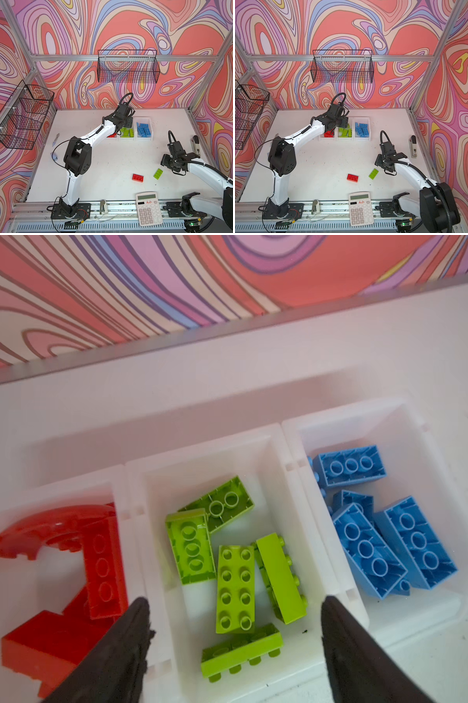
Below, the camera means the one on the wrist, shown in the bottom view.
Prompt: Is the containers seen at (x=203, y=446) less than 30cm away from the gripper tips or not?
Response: yes

